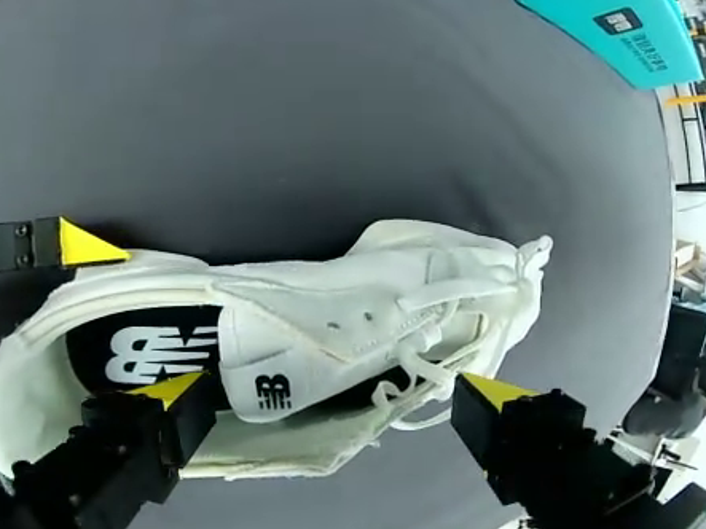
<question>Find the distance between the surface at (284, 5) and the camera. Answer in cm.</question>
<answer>Somewhere near 16.0cm.</answer>
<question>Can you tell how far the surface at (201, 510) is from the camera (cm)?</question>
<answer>The camera is 17.9cm from the surface at (201, 510).</answer>
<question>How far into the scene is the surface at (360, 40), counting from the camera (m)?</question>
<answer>About 0.183m.</answer>
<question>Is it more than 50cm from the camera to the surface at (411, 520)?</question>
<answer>no</answer>
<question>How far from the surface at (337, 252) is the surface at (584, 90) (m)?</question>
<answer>Somewhere around 0.366m.</answer>
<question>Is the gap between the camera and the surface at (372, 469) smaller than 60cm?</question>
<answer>yes</answer>
